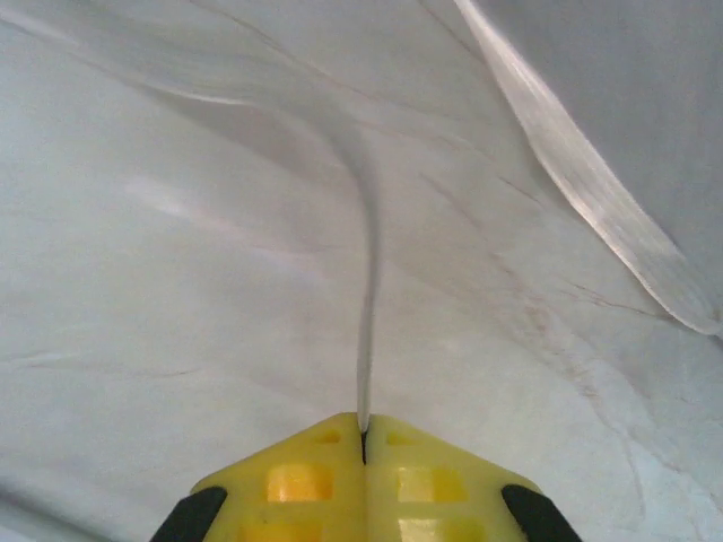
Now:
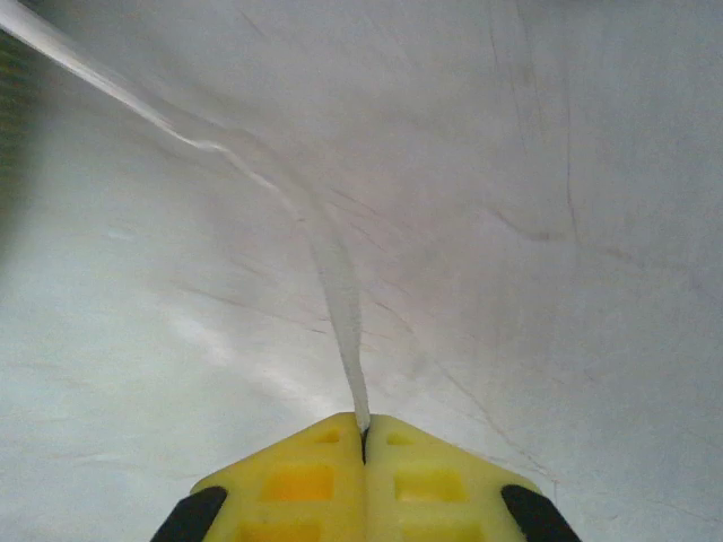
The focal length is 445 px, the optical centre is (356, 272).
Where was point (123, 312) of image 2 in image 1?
[20, 128]
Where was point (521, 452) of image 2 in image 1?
[714, 305]
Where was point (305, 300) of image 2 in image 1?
[329, 65]
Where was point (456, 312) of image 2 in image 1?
[628, 53]
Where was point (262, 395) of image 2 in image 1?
[272, 247]
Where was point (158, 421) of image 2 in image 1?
[121, 301]
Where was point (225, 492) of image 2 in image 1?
on the gripper
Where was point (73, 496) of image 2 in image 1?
[36, 406]
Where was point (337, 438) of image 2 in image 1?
on the gripper
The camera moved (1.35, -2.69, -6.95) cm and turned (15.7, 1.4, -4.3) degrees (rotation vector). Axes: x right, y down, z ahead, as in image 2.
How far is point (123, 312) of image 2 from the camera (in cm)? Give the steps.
In image 1: (20, 128)
Lens distortion: small
Without the rotation = (20, 128) rotated by (-15.7, -1.4, 4.3) degrees = (29, 229)
Disparity in x = 29 - 123 = -94 px
Pixels from centre = 29 - 356 = -327 px
Depth = (focal length · move right - pixels from centre · move ahead) / disparity = (445 · 1.35 - (-327) · (-6.95)) / (-94) = (600.75 - 2272.65) / (-94) = -1671.9 / (-94) = 17.8 cm
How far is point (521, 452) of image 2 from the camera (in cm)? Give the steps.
In image 1: (714, 305)
Lens distortion: small
Without the rotation = (714, 305) rotated by (-15.7, -1.4, 4.3) degrees = (712, 460)
Disparity in x = 712 - 521 = 191 px
Pixels from centre = 712 - 356 = 356 px
Depth = (focal length · move right - pixels from centre · move ahead) / disparity = (445 · 1.35 - 356 · (-6.95)) / 191 = (600.75 - (-2474.2)) / 191 = 3074.95 / 191 = 16.1 cm
